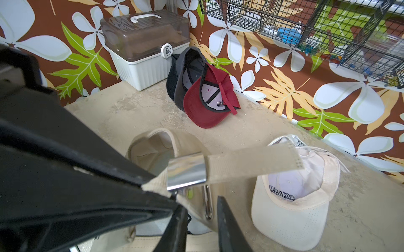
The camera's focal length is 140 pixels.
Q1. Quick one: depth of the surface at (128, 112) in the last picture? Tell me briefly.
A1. Maybe 54.2 cm.

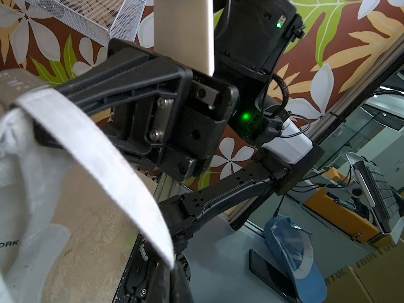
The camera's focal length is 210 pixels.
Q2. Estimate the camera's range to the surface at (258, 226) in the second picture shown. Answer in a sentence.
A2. It's roughly 85.2 cm from the lens.

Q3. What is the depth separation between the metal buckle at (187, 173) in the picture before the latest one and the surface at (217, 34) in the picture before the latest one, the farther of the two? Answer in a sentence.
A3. The surface at (217, 34) in the picture before the latest one is 57.8 cm farther back.

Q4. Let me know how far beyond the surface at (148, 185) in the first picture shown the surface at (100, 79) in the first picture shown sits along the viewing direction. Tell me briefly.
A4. Approximately 56.4 cm.

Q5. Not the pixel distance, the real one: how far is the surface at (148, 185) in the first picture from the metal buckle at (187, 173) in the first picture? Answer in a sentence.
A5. I'd say 2.0 cm.

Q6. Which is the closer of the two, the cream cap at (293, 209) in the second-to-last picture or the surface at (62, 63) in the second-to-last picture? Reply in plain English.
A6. The cream cap at (293, 209) in the second-to-last picture, I think.

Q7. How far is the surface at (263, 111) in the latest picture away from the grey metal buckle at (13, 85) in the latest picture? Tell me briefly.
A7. 24.0 cm or so.

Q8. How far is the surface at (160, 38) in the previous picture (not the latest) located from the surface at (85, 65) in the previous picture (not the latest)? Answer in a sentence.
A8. I'd say 31.8 cm.

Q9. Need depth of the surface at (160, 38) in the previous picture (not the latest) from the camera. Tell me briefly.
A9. Estimated at 56.1 cm.

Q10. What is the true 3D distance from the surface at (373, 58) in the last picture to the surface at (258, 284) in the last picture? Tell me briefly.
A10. Just about 61.1 cm.

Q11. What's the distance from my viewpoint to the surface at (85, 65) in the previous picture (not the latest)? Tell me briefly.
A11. Around 56.1 cm.

